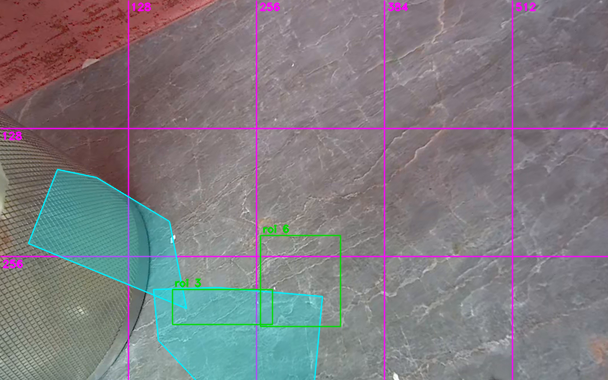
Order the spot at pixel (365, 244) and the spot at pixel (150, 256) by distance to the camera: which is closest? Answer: spot at pixel (365, 244)
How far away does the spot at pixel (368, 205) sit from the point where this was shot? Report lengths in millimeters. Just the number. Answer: 326
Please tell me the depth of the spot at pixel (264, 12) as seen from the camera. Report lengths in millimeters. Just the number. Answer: 451
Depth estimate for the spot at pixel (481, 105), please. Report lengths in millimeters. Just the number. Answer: 325
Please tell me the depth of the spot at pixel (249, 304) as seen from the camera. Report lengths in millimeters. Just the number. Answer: 328
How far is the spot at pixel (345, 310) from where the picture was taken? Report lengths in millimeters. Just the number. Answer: 301
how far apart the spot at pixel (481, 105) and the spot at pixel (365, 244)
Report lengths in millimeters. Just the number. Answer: 147
